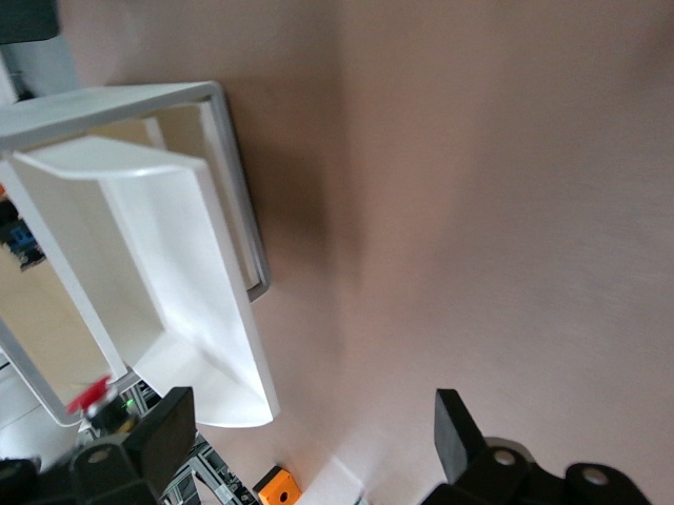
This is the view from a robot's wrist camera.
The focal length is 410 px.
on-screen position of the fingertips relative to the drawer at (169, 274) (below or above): Below.
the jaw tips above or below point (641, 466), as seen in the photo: Above.
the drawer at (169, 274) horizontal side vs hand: Left.
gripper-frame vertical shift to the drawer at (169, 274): 2.3cm up.
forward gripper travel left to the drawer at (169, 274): 25.1cm.
